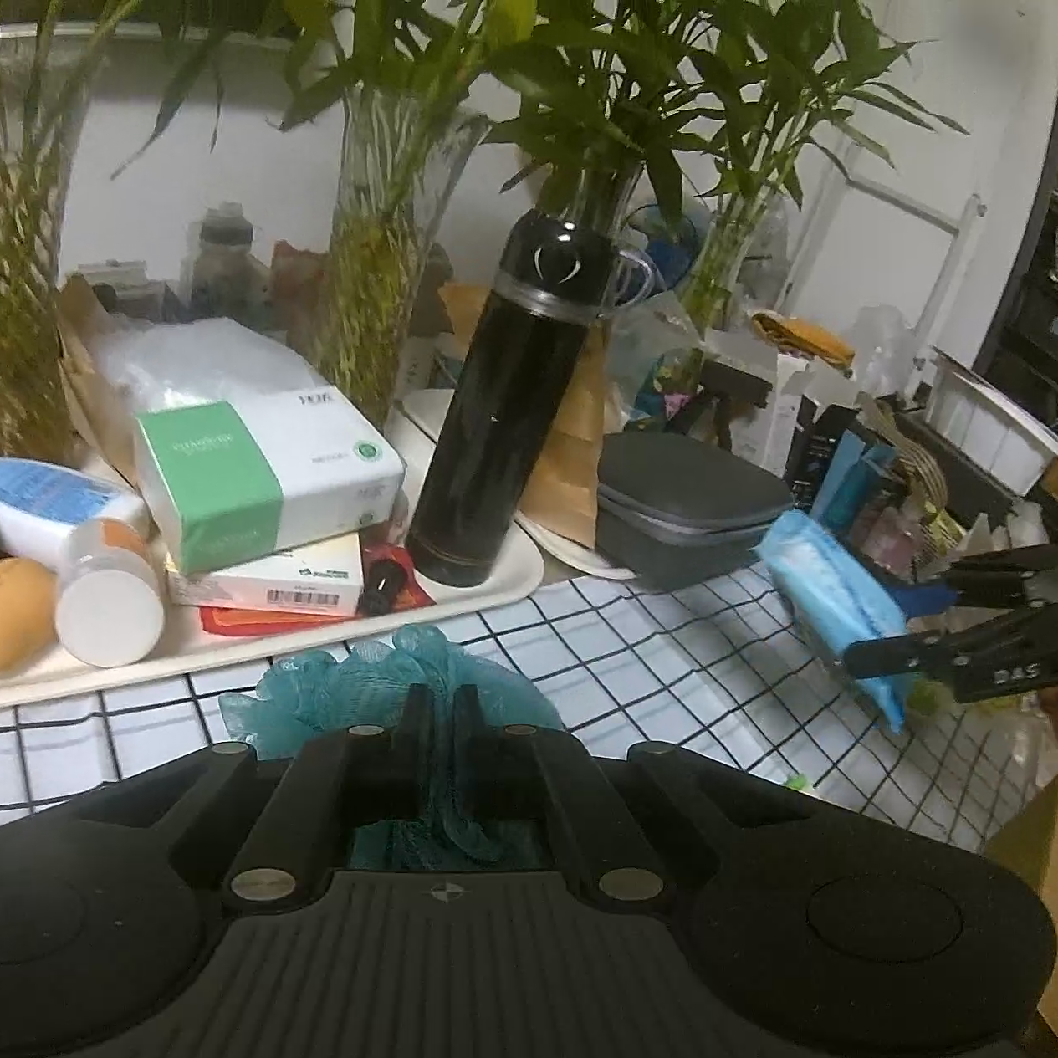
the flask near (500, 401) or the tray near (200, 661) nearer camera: the tray
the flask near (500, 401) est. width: 6.0 cm
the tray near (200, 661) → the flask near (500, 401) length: 21.5 cm
